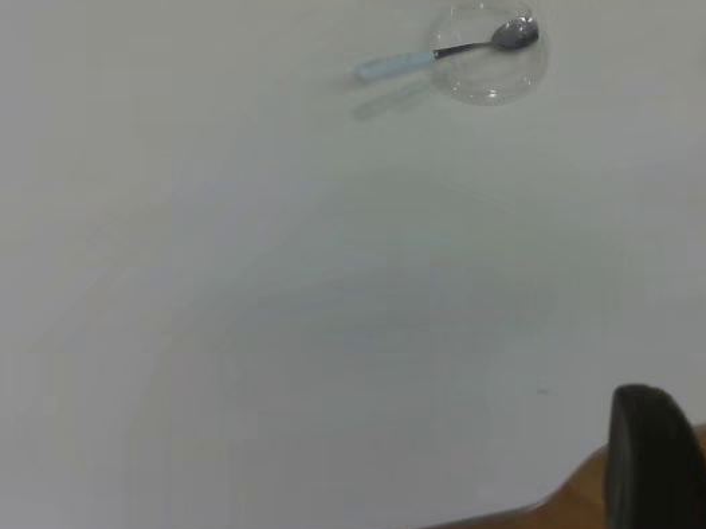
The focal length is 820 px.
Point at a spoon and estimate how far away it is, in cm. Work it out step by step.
Position in the image: (520, 31)
Edge pixels: (360, 79), (538, 27)
Span in the image = sqrt((538 - 360)^2 + (79 - 27)^2) = 185 px
Physical span ≈ 13.0 cm
Depth = focal length * physical span / span in the image = 820 * 13.0 / 185 = 57.6 cm
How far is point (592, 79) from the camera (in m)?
0.565
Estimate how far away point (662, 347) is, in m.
0.483
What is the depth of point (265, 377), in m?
0.475
